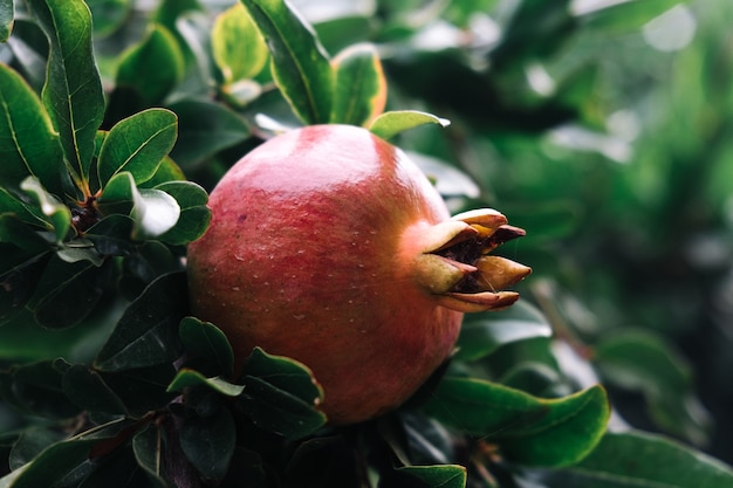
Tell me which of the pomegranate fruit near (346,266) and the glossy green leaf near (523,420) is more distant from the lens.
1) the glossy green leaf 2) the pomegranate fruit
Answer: 1) the glossy green leaf
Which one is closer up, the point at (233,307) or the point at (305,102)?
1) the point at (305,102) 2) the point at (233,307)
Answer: 2) the point at (233,307)
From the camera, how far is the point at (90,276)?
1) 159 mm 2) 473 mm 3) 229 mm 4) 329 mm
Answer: 4) 329 mm
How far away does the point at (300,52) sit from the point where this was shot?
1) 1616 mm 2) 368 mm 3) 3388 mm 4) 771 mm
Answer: 2) 368 mm
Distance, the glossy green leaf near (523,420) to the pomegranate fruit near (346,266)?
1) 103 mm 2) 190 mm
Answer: 1) 103 mm
